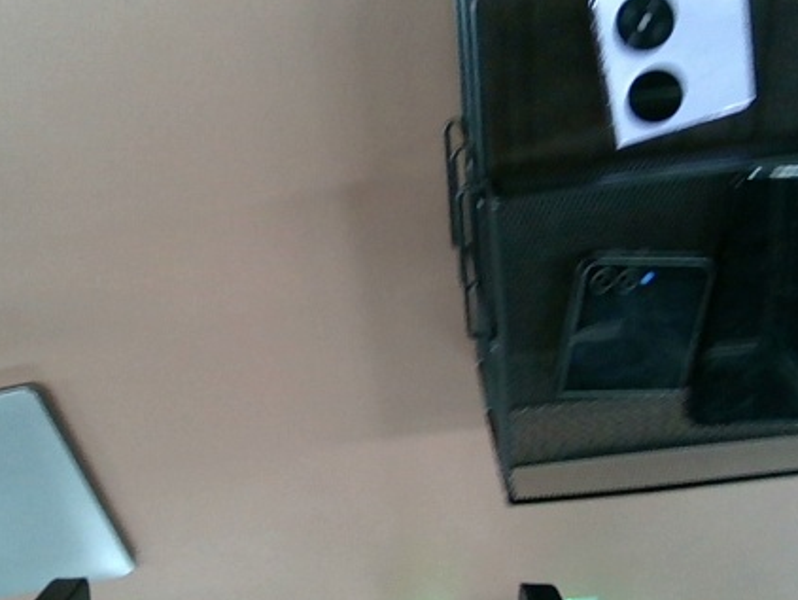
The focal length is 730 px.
Prompt: Ignore everything else; how wide is the phone at (634,315)?
Response: Somewhere near 0.075 meters.

